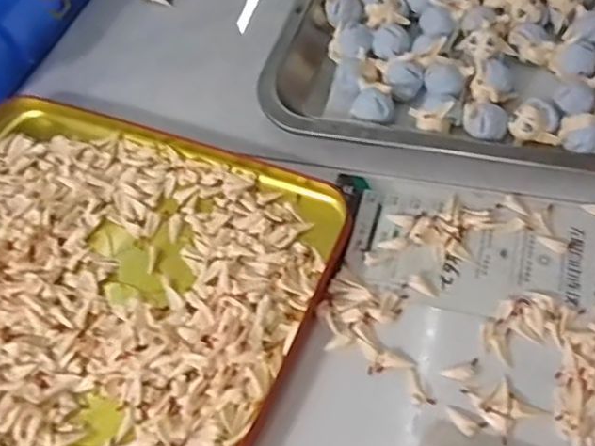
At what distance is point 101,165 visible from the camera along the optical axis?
0.39 m

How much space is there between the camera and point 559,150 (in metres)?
0.31

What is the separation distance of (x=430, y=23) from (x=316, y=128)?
0.10 metres

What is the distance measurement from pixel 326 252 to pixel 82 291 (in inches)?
5.06

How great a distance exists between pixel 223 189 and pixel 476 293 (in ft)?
0.51

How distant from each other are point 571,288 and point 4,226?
0.31 metres

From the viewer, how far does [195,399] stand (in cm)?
30.1

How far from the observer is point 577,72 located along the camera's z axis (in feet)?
1.08

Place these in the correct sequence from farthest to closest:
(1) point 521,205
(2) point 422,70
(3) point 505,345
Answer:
1. (2) point 422,70
2. (1) point 521,205
3. (3) point 505,345

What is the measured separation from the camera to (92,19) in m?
0.46

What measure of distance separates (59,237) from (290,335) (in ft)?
0.48

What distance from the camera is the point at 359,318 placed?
0.30 metres

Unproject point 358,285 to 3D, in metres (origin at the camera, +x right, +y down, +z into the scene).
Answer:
(0.033, 0.032, 0.315)

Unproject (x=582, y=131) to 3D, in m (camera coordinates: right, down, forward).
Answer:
(0.153, -0.049, 0.302)

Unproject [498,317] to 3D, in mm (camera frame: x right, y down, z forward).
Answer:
(99, 47, 289)

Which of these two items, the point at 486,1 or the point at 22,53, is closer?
the point at 486,1

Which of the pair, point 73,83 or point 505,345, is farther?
point 73,83

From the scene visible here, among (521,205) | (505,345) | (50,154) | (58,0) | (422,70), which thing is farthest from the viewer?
(58,0)

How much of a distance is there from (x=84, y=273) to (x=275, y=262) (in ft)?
0.34

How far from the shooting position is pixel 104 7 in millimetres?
464

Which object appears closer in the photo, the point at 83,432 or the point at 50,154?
the point at 83,432

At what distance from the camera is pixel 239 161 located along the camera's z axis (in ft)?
1.20

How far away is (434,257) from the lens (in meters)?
0.31
